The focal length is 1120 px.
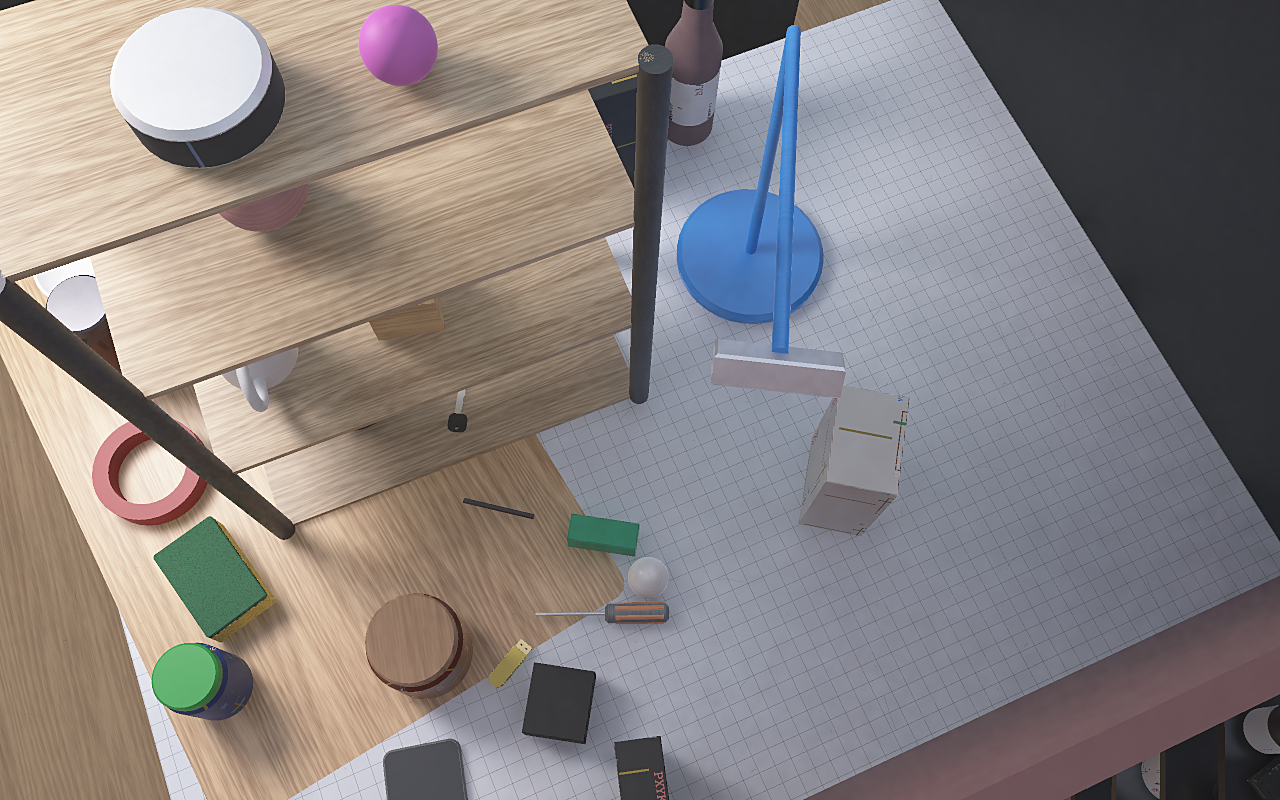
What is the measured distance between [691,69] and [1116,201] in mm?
466

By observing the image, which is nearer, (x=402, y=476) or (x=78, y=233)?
(x=78, y=233)

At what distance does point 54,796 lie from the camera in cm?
186.7

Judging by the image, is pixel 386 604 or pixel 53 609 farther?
pixel 53 609

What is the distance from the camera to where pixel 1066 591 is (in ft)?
3.646

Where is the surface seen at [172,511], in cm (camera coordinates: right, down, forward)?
(-45.9, 10.9, 110.1)

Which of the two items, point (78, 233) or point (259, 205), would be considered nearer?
point (78, 233)

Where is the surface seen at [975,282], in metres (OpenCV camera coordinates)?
(0.366, -0.128, 1.225)

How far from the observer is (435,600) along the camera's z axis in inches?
39.38

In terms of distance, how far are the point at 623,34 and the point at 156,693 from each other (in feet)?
2.281

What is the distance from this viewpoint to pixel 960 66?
51.97 inches

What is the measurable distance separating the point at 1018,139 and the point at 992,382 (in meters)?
0.305

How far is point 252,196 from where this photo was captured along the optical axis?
612mm

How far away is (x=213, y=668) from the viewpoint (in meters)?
0.975

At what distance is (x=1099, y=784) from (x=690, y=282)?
1.259 meters

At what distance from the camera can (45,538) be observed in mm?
2013

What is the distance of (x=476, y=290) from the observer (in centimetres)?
100.0
